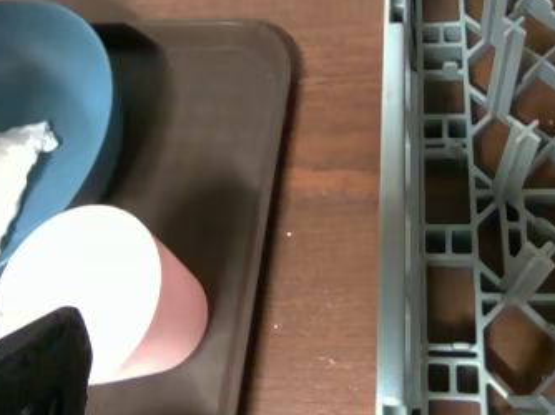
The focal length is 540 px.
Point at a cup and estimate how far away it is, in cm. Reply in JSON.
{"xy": [92, 264], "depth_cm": 23.0}
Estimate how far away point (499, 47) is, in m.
0.258
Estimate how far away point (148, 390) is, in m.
0.288
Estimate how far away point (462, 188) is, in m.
0.306
